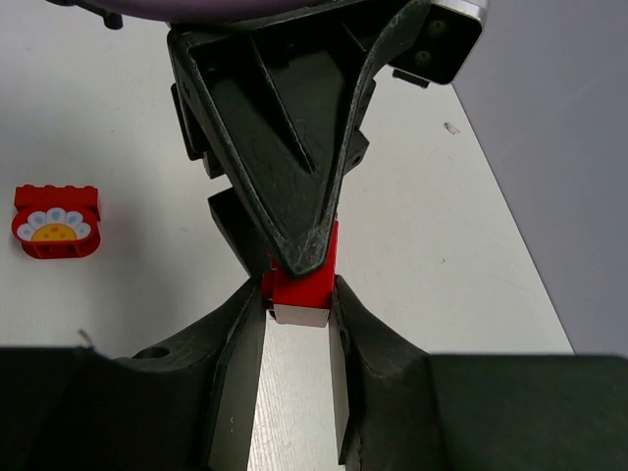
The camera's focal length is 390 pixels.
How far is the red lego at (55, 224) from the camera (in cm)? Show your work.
Actual size: about 6.4 cm
Opposite edges: (55, 187), (55, 258)
Size in pixels = 258 - 187 = 71 px
Distance from the camera = focal length * actual size / size in pixels = 390 * 6.4 / 71 = 35.2 cm
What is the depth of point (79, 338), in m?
0.327
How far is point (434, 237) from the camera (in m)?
0.526
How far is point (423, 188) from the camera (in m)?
0.564
